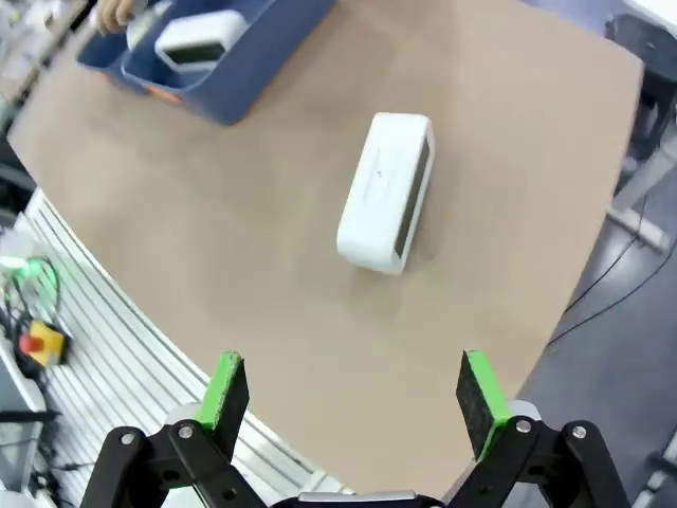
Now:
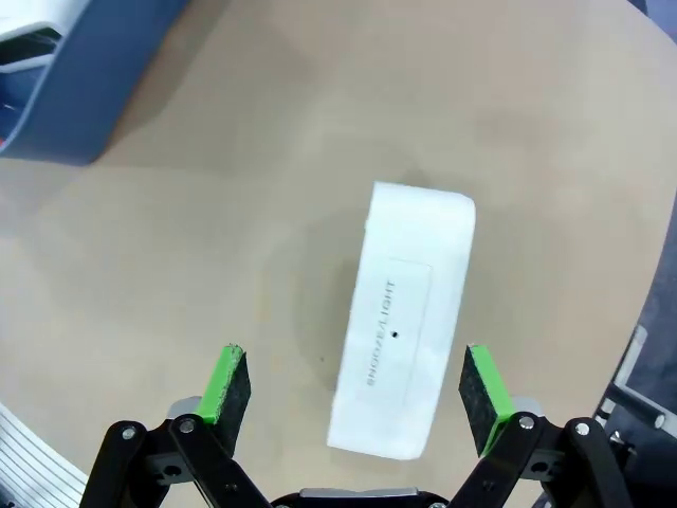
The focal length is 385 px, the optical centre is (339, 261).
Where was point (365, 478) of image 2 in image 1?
[366, 327]
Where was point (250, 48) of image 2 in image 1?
[334, 71]
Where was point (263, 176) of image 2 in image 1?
[333, 134]
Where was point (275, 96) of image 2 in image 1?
[345, 96]
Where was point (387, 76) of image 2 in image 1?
[409, 86]
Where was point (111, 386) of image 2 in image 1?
[211, 252]
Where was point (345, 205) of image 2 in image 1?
hidden
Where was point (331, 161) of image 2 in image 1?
hidden
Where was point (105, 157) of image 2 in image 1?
[243, 122]
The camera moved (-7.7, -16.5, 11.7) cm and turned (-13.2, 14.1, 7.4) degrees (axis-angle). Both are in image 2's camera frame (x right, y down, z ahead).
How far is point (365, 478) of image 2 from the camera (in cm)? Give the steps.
Match in image 1: (366, 327)
Lens distortion: too large to triangulate
Depth ≈ 23.1 cm
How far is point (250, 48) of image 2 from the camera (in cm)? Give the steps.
Match in image 1: (334, 71)
Lens distortion: too large to triangulate
Depth ≈ 22.9 cm
